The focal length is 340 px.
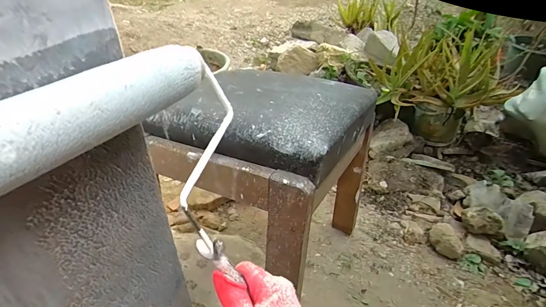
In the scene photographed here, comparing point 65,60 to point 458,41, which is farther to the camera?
point 458,41

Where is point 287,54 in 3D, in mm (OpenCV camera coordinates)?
(71, -473, 1599)

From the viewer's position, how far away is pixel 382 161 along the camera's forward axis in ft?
3.897

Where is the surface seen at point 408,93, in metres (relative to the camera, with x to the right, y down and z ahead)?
(0.500, -0.223, 1.240)

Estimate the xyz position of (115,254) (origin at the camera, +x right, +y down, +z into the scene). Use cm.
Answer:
(-18.4, 11.9, 39.2)

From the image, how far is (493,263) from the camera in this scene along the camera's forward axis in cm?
85.6

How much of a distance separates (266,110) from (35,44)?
0.318 m

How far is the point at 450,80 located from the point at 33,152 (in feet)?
4.027

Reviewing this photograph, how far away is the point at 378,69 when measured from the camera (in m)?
1.283

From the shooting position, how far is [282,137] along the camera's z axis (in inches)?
18.48

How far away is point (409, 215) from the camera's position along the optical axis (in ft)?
3.227

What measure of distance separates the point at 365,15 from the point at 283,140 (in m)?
1.852

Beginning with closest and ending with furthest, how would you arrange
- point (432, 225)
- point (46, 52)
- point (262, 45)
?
1. point (46, 52)
2. point (432, 225)
3. point (262, 45)

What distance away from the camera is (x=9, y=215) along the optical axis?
284mm

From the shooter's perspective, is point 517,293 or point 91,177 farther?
point 517,293

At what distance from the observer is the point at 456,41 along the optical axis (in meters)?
1.286

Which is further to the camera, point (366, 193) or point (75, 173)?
point (366, 193)

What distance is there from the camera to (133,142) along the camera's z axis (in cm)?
36.1

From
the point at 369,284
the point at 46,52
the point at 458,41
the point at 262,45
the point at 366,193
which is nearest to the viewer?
the point at 46,52

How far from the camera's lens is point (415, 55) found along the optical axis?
1241 mm

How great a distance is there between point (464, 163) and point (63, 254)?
4.533 feet

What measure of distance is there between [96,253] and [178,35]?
2.380 m

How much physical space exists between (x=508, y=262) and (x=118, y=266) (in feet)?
3.028
